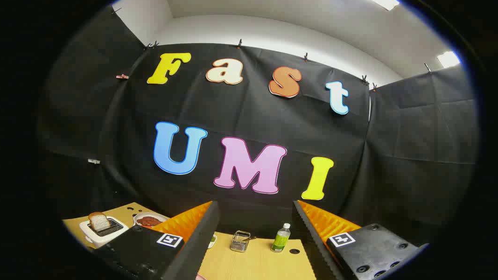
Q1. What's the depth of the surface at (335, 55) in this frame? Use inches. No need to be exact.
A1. Estimated at 42 in.

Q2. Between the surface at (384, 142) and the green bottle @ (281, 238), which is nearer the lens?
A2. The green bottle @ (281, 238) is closer to the camera.

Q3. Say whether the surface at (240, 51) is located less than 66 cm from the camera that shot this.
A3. No

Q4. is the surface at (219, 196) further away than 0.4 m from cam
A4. Yes

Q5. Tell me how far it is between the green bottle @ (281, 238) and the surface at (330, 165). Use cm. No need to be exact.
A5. I'd say 56 cm.

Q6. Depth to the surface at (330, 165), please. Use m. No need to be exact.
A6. Around 0.81 m.

